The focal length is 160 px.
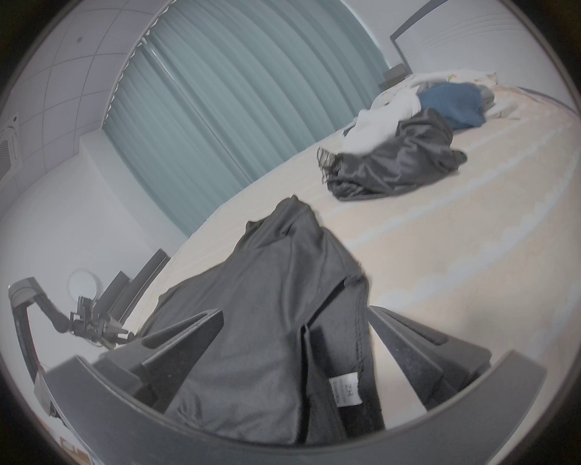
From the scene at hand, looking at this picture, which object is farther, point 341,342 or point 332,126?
point 332,126

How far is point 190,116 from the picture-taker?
1.25m

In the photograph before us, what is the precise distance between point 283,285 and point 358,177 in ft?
0.55

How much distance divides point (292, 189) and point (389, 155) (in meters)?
0.30

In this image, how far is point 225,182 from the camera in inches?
67.09

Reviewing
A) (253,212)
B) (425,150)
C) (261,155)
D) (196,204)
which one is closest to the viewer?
(425,150)

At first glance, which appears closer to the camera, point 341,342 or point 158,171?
point 341,342

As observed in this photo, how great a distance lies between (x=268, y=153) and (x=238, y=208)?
0.97 meters

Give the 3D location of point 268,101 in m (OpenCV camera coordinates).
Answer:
(-0.189, -1.165, 1.145)

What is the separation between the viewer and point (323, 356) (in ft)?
0.30

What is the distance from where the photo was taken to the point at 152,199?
1960 millimetres

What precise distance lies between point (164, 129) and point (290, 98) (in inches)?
58.70

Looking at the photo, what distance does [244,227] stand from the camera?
439mm

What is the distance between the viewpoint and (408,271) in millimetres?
103

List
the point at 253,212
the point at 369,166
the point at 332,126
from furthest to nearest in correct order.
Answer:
the point at 332,126
the point at 253,212
the point at 369,166

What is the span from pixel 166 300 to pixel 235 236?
28.9 centimetres

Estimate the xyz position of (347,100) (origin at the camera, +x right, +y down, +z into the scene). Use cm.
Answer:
(49.8, -113.7, 106.7)

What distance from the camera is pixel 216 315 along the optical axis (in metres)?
0.08

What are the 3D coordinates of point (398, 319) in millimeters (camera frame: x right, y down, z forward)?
(57, 46, 66)

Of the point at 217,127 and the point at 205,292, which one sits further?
the point at 217,127

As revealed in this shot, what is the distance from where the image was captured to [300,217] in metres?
0.23

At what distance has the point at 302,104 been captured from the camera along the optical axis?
1136mm

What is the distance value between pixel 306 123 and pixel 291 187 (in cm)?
115.2
